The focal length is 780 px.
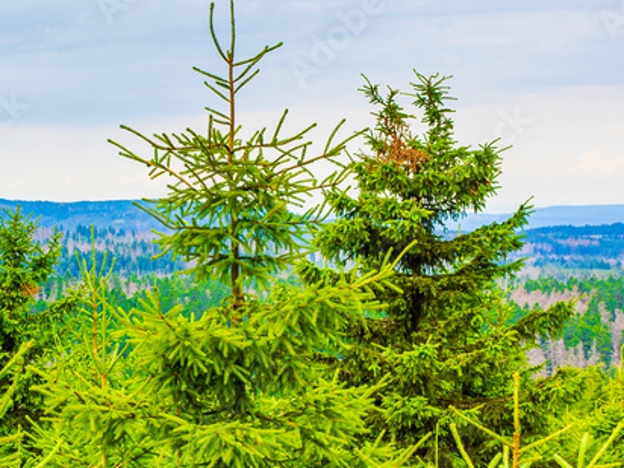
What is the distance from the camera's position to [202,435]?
577 centimetres

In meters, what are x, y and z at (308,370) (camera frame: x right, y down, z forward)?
(-0.04, 1.12, 6.36)

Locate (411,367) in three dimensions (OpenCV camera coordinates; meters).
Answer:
(1.45, 1.98, 11.65)

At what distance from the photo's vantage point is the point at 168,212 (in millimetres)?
6490

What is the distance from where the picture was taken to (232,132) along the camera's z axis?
6.74 metres

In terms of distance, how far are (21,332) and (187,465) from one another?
9062 mm

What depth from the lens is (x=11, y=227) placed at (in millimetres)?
15179

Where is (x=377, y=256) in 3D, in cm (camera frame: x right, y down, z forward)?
(104, 37, 1267)

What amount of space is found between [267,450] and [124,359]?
1728mm

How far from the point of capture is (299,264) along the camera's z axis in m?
6.94

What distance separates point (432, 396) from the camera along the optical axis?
12029 mm

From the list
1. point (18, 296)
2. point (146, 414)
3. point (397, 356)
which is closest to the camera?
point (146, 414)

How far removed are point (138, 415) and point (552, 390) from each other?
330 inches

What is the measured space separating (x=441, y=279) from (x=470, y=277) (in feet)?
1.49

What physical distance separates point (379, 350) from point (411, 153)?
3.18 m

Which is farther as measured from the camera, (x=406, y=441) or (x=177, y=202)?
(x=406, y=441)

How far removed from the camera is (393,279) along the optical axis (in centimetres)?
1227

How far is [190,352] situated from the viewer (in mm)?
5990

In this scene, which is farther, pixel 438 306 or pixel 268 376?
pixel 438 306

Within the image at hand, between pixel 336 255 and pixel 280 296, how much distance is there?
6.73 metres

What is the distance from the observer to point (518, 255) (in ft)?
45.3

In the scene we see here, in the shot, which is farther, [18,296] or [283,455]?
[18,296]

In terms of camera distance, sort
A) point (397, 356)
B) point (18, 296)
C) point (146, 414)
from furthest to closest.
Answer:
point (18, 296) > point (397, 356) > point (146, 414)
